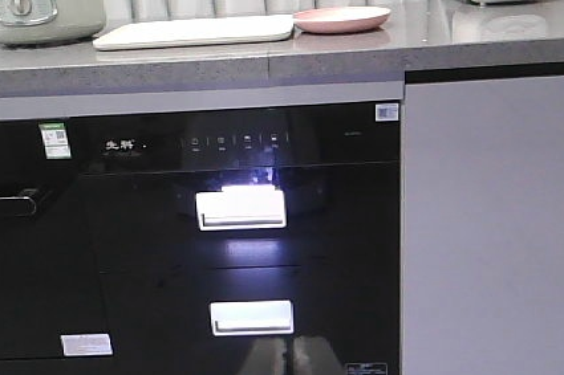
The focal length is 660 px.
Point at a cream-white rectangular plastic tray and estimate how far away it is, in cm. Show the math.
Pixel: (247, 28)
Opposite edges: (98, 37), (293, 26)
Span in pixels = √((293 - 98)² + (37 - 26)²) = 195 px
Real span ≈ 37.9 cm
Depth = focal length · real span / span in pixels = 660 · 37.9 / 195 = 128.3 cm
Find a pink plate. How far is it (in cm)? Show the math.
Pixel: (307, 19)
Opposite edges: (293, 20), (385, 20)
Span in pixels = 385 - 293 = 92 px
Real span ≈ 17.3 cm
Depth = focal length · real span / span in pixels = 660 · 17.3 / 92 = 124.1 cm
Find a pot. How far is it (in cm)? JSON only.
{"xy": [47, 4], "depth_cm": 126.2}
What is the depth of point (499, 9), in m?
1.386
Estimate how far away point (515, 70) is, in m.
1.080
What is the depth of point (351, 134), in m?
1.144
